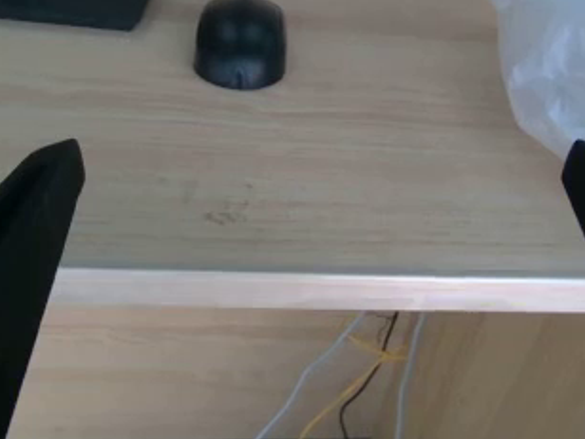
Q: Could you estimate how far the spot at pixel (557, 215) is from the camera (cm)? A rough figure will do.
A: roughly 28cm
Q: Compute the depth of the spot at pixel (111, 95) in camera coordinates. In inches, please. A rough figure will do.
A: roughly 13in
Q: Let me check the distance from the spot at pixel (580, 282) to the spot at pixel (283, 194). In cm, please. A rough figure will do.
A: roughly 12cm
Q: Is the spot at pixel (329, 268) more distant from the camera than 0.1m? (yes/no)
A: yes
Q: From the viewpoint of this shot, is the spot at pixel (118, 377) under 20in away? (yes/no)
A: no
